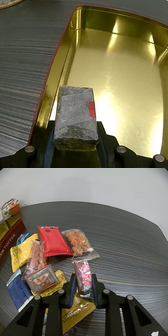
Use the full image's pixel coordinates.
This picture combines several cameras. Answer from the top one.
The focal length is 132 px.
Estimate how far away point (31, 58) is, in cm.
18.3
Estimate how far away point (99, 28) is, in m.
0.191
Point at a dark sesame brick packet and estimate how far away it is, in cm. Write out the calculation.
Position in the image: (75, 116)
Opposite edges: (55, 117), (95, 120)
Size in pixels = sqrt((95 - 55)^2 + (120 - 117)^2) = 40 px
Physical size ≈ 3.2 cm
Distance from the camera = focal length * physical size / size in pixels = 132 * 3.2 / 40 = 10.6 cm
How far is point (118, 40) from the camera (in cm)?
18.8
